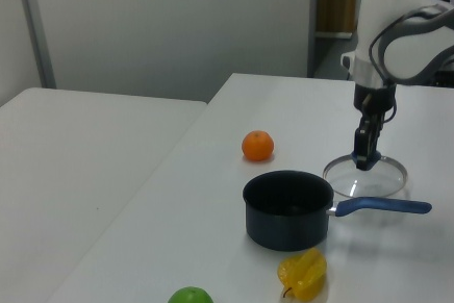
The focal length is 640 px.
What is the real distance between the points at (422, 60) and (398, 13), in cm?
13.1
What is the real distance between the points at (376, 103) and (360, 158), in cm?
12.1
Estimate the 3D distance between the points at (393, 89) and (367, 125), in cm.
8.0
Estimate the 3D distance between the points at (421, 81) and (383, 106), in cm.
16.3
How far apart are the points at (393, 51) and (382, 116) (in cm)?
24.4
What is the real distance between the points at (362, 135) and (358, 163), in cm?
8.4
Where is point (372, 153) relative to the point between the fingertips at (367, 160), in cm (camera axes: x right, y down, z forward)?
1.5, -1.7, 1.6
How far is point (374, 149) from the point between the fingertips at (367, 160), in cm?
3.1
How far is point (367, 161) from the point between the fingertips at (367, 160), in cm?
4.0
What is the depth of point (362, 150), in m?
1.23
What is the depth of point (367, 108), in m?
1.19
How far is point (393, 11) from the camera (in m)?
1.07
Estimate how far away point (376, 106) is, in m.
1.18
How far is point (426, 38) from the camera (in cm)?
97.3
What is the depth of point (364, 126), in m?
1.20
